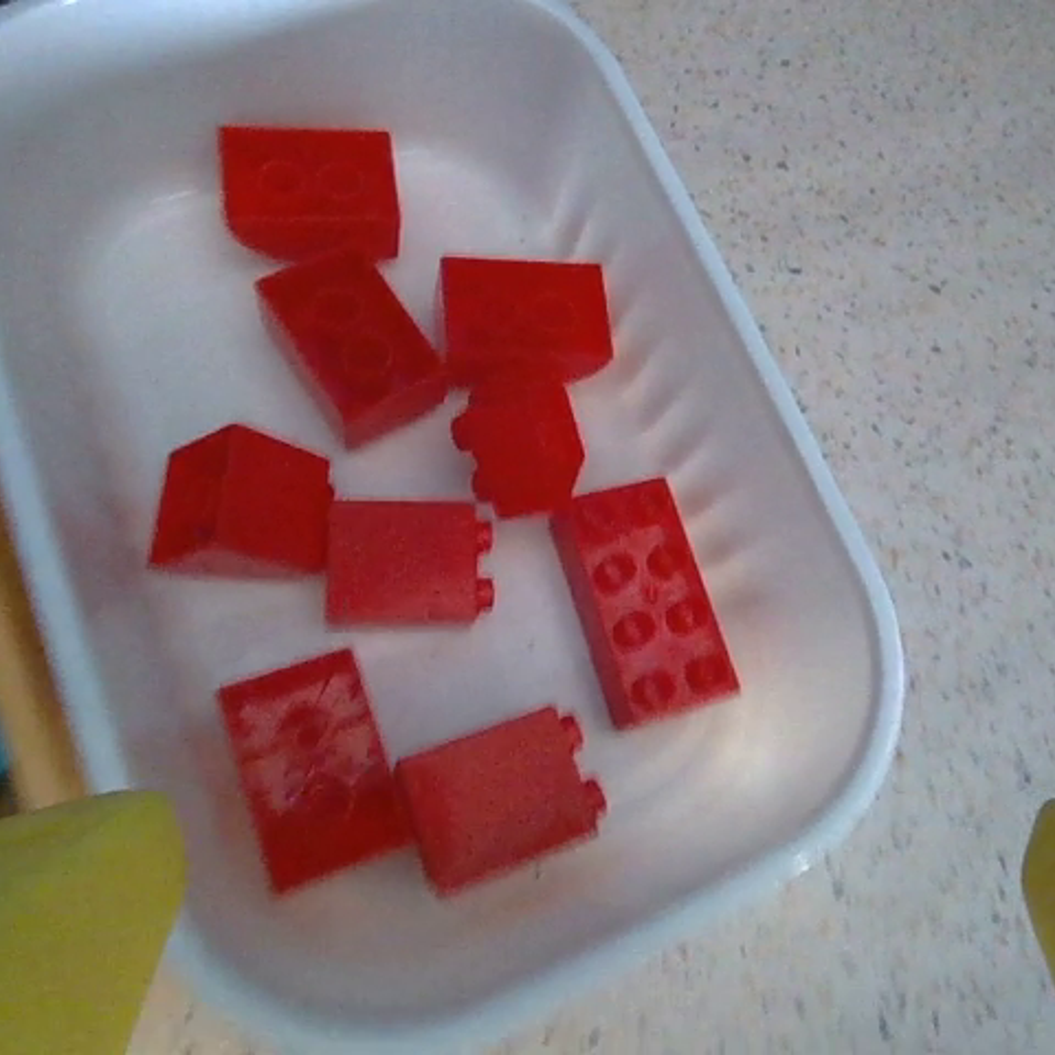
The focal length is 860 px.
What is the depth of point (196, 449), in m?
0.21
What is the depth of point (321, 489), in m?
0.22
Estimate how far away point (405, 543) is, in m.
0.22
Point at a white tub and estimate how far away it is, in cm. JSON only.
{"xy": [97, 280], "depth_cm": 23.0}
